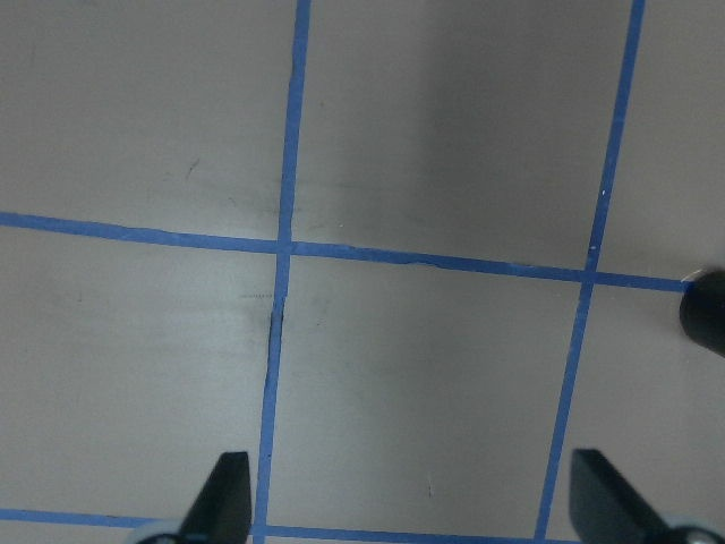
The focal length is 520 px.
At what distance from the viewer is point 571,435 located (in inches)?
17.40

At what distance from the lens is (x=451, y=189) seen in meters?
0.397

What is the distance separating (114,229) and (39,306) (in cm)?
8.3

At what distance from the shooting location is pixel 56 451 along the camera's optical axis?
16.21 inches

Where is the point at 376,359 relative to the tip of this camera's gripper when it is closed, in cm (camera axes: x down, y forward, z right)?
(1.2, 25.7, -0.5)

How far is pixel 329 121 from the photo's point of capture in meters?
0.382

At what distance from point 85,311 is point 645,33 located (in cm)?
46.6

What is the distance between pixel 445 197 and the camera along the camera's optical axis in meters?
0.398

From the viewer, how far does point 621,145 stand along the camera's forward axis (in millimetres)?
401

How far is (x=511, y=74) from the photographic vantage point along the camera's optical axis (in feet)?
1.263

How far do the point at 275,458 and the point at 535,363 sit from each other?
0.225 m

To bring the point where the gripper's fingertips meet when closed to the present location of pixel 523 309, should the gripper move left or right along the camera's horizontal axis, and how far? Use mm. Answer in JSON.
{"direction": "right", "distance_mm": 113}

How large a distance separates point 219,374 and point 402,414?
0.150 m

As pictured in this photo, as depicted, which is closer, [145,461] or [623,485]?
[623,485]

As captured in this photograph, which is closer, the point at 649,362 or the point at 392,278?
the point at 392,278

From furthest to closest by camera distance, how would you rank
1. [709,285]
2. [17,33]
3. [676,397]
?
[676,397], [709,285], [17,33]

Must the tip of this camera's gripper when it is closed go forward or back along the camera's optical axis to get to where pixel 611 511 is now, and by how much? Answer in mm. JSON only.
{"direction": "back", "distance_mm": 40}

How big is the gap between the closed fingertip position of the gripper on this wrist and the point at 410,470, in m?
0.298

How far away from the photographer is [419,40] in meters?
0.376

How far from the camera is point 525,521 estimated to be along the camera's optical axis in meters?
0.454

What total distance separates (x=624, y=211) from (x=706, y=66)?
122mm

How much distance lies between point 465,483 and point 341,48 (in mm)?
360

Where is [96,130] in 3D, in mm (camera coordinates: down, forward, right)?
(-99, 371, -192)

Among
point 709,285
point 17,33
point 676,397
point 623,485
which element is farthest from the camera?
point 676,397

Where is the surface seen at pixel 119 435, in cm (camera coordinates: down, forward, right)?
(13.0, 41.3, -19.6)

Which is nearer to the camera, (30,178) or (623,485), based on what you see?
(623,485)

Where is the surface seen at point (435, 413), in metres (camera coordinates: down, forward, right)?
(0.116, 0.429, 0.056)
